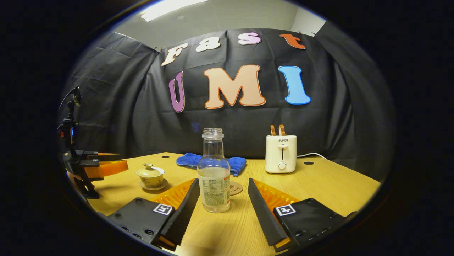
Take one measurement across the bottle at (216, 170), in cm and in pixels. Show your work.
Actual size ≈ 5.5 cm
Edge pixels: (197, 170), (230, 170)
Size in pixels = 230 - 197 = 33 px
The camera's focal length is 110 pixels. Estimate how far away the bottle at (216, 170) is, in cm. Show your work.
Distance from the camera = focal length × actual size / size in pixels = 110 × 5.5 / 33 = 18.3 cm
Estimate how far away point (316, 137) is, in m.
0.514
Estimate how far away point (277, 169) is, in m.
0.377
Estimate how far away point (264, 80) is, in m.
0.593
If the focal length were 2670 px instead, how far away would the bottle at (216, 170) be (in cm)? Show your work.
Distance from the camera = focal length × actual size / size in pixels = 2670 × 5.5 / 33 = 445.0 cm
